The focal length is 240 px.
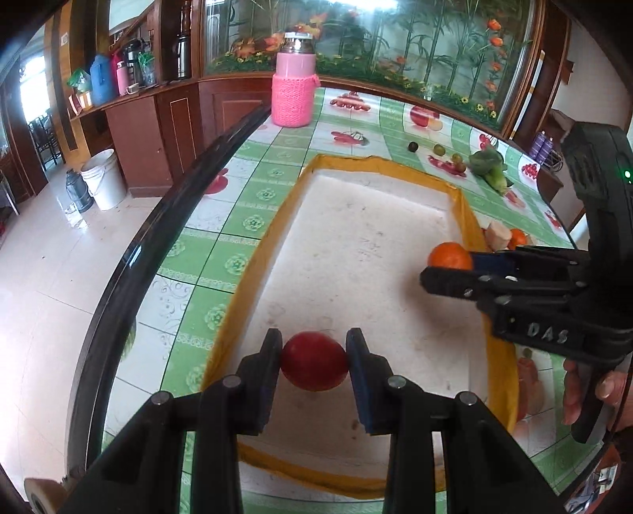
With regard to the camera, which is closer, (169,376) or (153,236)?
(169,376)

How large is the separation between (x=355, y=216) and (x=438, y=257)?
11.7 cm

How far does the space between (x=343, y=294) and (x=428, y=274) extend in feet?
0.230

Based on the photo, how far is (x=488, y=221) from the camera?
296 mm

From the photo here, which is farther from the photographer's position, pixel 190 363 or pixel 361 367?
pixel 190 363

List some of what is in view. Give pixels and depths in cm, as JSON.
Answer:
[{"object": "orange", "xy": [451, 256], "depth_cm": 14.9}, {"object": "green-and-white checked cloth", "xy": [253, 197], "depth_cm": 25.3}, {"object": "pink knitted sleeve", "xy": [292, 93], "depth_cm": 32.7}, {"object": "red fruit", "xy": [314, 365], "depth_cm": 10.3}, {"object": "shallow tray", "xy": [245, 276], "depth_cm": 14.6}]

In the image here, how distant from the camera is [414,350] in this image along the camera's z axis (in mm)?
169

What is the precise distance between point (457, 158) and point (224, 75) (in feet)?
3.886

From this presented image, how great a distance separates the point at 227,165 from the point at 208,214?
0.326ft

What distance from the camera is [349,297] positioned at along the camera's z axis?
0.191 metres

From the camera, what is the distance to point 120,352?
0.135 metres

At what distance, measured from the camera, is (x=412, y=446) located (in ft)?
0.162

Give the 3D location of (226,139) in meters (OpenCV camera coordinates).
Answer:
(-0.135, -0.208, 0.324)

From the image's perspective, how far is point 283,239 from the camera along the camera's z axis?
0.689 feet

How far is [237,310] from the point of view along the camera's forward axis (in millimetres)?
142

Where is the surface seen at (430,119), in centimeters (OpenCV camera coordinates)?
(28.9, -37.5, 46.0)

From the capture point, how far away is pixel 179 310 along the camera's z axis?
167 millimetres

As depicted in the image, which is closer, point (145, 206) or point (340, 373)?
point (340, 373)
